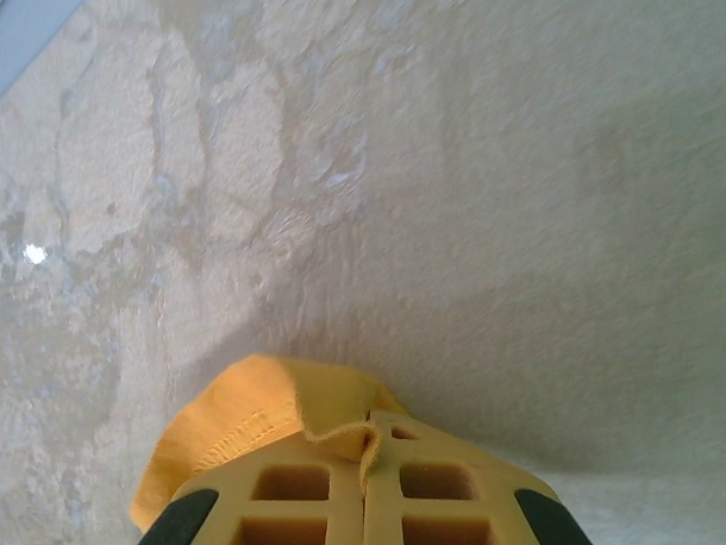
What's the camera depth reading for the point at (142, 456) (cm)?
Its depth is about 16 cm.
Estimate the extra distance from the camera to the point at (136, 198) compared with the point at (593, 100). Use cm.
The gap is 6 cm.
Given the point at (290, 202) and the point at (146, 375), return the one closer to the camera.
The point at (290, 202) is nearer the lens.
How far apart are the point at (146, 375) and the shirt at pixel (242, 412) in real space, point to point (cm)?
About 5 cm apart.
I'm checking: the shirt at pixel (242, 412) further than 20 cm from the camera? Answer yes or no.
no
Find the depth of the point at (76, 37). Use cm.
Roughly 13 cm.
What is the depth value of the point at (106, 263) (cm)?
Its depth is about 15 cm.
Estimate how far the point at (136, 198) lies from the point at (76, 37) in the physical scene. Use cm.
roughly 5 cm
